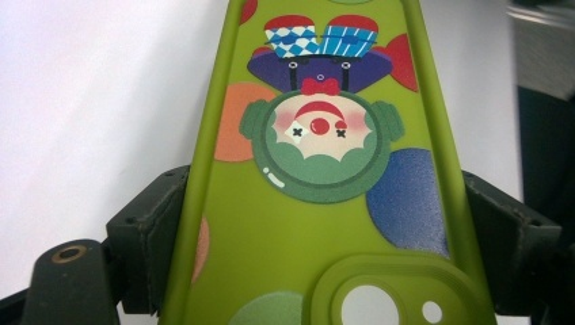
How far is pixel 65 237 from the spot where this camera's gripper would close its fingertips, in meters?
0.158

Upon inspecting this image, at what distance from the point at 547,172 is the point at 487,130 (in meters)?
0.143

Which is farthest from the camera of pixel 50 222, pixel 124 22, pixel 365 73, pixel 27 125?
pixel 124 22

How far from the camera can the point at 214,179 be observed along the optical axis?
77 millimetres

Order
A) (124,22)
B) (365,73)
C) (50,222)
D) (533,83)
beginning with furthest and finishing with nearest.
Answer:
(533,83)
(124,22)
(50,222)
(365,73)

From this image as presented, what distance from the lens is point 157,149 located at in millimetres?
196

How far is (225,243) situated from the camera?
0.070 metres

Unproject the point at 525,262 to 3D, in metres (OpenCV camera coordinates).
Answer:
(0.048, 0.020, 0.059)

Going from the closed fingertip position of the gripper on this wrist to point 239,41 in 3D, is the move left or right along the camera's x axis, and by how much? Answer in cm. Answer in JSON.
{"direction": "left", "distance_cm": 2.6}

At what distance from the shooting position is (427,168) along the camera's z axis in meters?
0.076

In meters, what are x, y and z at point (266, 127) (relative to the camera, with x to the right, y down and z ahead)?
(-0.006, -0.010, 0.082)

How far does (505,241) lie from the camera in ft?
0.204

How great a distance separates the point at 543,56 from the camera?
45.24 inches

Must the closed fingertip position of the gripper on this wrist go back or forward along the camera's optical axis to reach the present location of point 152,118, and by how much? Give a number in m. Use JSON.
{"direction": "forward", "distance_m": 0.091}

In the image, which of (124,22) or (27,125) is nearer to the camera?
(27,125)

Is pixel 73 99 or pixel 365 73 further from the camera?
pixel 73 99

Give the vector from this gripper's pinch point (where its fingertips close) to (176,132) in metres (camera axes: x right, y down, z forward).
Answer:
(-0.085, -0.029, 0.087)

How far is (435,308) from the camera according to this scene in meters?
0.062

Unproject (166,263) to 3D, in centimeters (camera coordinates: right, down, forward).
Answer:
(-2.8, 2.3, 6.8)

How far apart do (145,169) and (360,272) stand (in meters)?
0.167

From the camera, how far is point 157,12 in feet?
0.781

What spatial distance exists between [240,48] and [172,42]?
16.1 centimetres

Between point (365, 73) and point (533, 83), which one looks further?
point (533, 83)

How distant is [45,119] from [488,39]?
1.133ft

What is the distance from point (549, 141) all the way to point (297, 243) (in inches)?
14.25

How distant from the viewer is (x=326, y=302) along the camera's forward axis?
0.062 meters

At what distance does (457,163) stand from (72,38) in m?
0.275
